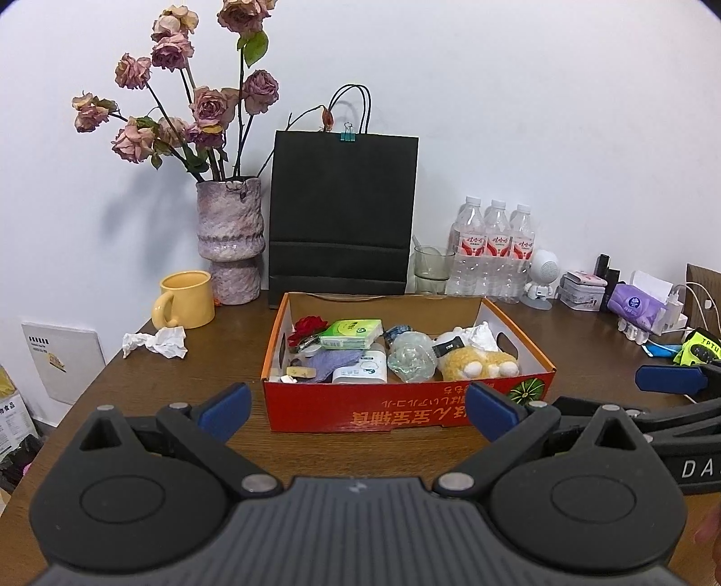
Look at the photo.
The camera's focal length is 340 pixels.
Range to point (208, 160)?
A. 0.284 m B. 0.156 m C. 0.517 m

C

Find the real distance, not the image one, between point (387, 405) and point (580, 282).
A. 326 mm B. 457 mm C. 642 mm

C

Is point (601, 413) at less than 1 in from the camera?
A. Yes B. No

B

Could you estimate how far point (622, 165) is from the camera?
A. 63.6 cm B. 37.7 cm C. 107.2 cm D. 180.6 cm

A

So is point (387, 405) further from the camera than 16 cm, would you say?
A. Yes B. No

A

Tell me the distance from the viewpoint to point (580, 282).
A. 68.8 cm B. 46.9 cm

A

